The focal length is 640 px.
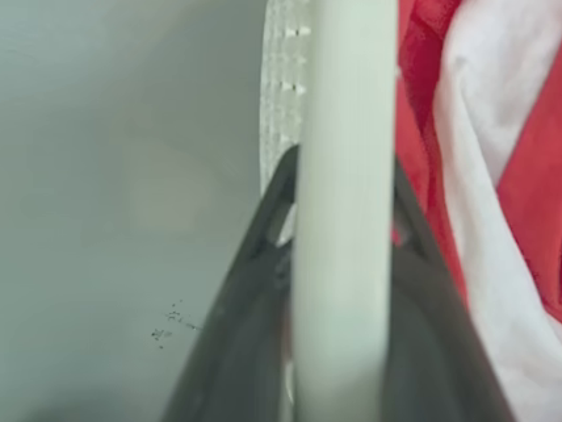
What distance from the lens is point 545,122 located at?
0.463 ft

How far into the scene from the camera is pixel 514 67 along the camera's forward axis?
14.3 cm

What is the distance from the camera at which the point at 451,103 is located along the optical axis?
5.46 inches

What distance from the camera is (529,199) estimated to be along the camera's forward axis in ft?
0.465

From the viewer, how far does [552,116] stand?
141mm

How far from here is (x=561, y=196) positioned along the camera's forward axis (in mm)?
139

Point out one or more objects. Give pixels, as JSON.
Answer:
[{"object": "white loop handle", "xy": [347, 33]}]
